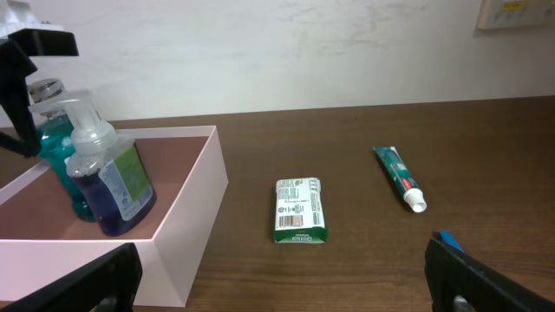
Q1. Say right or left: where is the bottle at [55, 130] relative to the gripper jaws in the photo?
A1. Left

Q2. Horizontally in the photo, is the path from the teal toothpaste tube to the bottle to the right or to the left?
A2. Left

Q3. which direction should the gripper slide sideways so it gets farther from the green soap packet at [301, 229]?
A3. Left

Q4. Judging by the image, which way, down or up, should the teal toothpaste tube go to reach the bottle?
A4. Up

